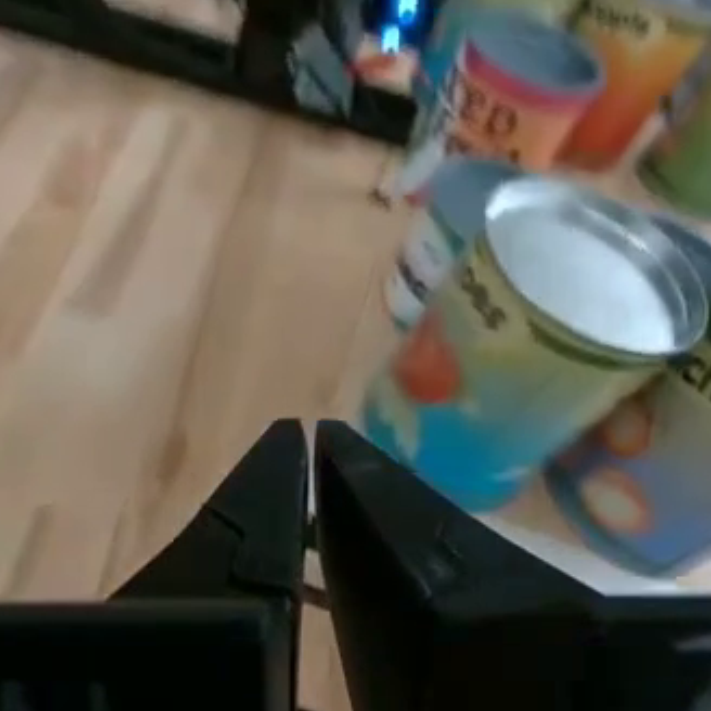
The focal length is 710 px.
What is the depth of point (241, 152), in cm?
59.2
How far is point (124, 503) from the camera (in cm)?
38.0
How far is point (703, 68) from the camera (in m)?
0.367
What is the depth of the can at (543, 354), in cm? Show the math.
True span: about 5.8 cm
Endpoints: (440, 286), (615, 402)
Apparent span = sqrt((615 - 440)^2 + (402 - 286)^2) = 210 px
Distance from the camera = focal length * true span / apparent span = 710 * 5.8 / 210 = 19.6 cm
